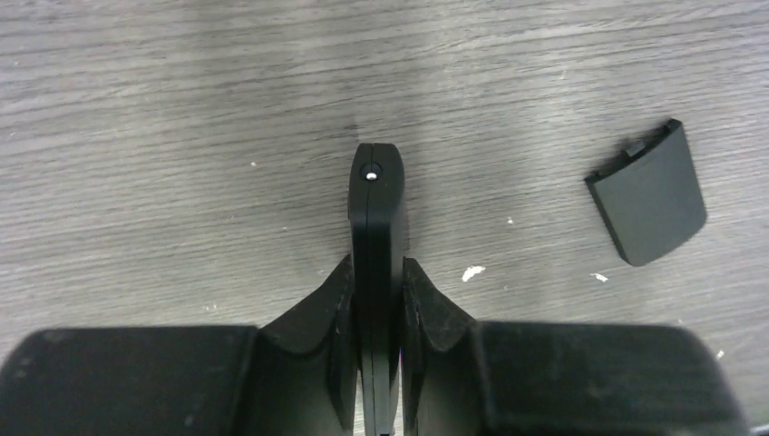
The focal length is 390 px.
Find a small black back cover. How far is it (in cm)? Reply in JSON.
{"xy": [645, 188], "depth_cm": 15.2}
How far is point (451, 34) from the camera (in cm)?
11.8
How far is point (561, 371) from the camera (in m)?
0.03
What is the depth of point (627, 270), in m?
0.18
